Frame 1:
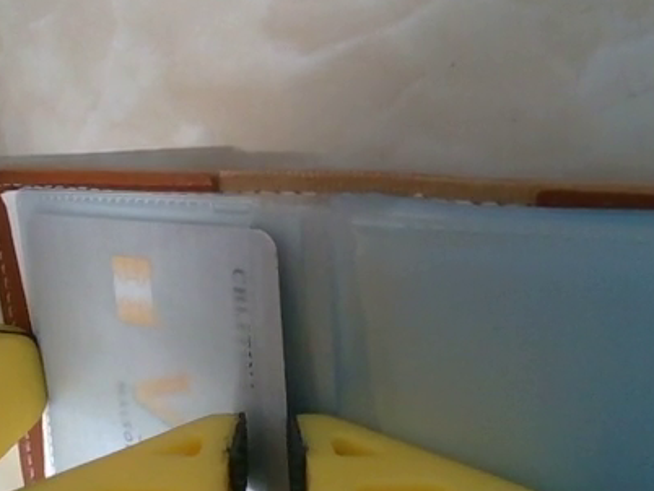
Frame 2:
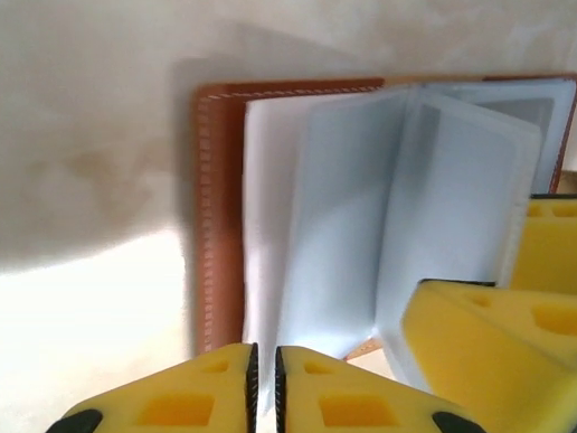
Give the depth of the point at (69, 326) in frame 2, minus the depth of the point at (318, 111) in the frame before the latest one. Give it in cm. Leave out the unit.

2.7

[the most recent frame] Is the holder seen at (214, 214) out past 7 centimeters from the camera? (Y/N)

Y

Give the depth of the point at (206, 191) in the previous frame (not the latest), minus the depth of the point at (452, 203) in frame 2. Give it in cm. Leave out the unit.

-2.4

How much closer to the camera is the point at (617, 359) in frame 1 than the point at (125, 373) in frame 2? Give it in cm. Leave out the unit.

5.6

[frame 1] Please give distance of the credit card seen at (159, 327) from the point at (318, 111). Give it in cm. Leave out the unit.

4.3

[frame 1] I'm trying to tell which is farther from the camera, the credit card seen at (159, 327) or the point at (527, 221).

credit card seen at (159, 327)

